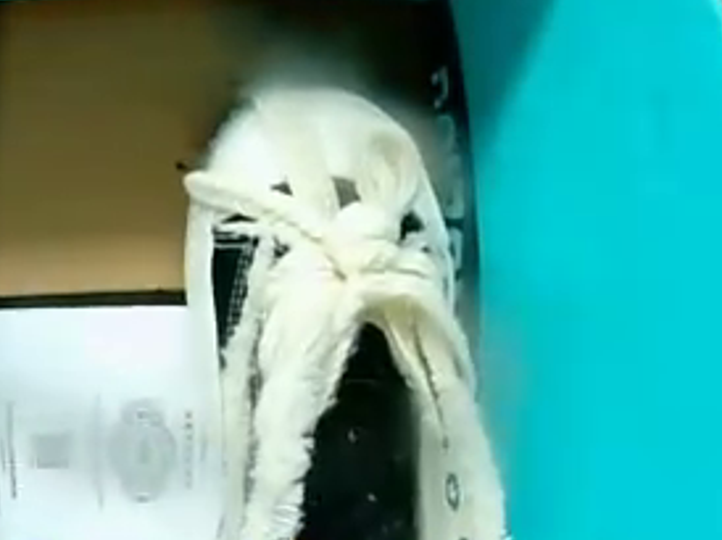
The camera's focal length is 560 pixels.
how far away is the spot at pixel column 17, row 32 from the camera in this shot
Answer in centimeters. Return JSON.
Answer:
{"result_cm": 19.5}
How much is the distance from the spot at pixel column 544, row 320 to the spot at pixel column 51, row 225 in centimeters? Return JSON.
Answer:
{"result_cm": 18.7}
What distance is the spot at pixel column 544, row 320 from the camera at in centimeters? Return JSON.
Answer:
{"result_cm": 18.5}
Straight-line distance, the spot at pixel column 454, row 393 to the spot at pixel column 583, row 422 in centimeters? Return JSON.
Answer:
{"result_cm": 5.5}
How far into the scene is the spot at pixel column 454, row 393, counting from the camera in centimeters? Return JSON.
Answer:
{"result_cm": 14.2}
